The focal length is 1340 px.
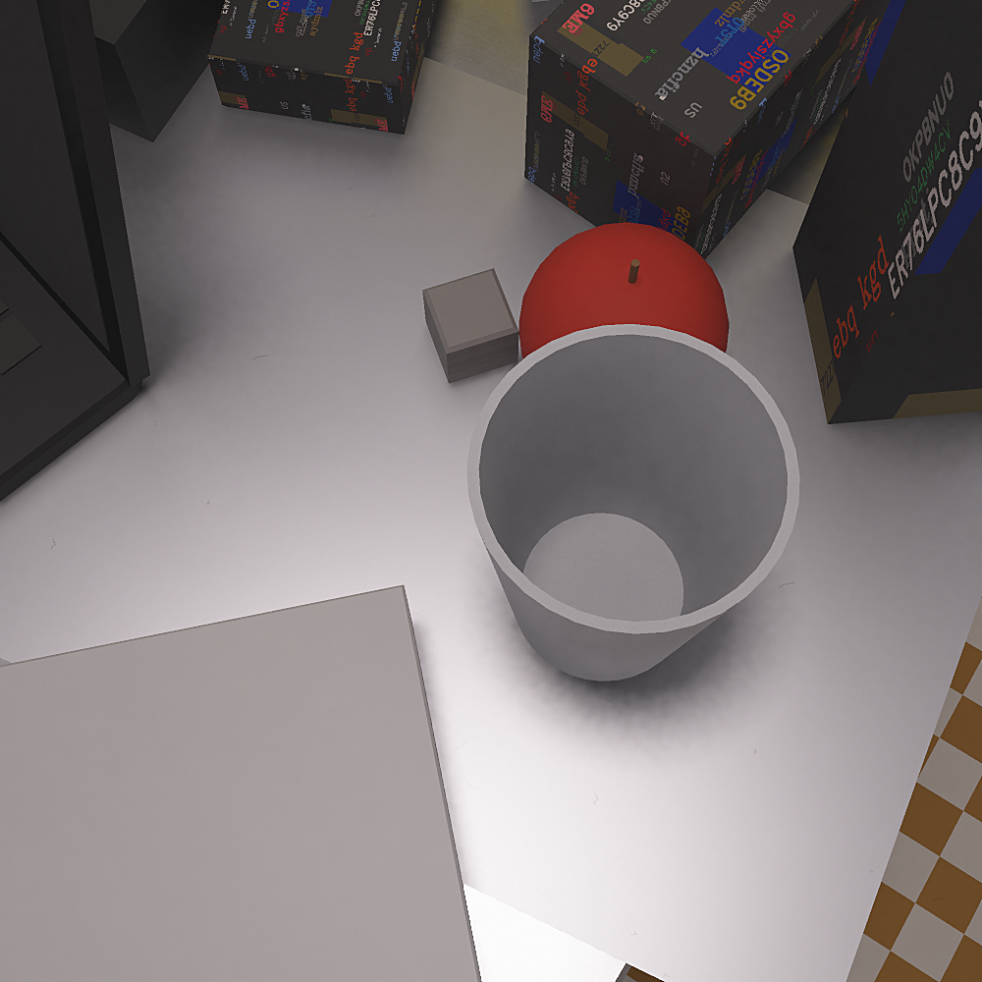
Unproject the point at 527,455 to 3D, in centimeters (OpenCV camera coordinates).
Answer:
(1.0, -1.0, 38.1)

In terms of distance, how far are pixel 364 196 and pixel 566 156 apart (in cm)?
7.7

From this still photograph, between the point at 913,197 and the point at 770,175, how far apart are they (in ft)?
0.420

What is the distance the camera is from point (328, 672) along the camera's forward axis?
381 millimetres

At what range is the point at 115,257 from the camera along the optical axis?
391 mm

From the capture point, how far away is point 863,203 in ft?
1.298

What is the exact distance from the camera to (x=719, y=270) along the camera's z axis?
18.71 inches

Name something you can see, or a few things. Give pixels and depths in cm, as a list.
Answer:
- cup (628, 493): 42.4 cm

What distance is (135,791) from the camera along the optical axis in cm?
37.0

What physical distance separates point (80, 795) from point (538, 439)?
0.527 ft

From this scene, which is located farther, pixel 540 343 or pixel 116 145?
pixel 116 145

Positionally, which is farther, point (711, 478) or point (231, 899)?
point (711, 478)

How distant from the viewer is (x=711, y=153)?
0.400 meters

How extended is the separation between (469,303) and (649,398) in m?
0.093

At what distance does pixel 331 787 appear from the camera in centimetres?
37.0

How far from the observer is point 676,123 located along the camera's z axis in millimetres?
404

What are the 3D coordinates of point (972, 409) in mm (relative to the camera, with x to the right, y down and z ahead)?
(162, -28, 452)

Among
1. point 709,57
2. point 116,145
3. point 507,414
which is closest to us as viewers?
point 507,414
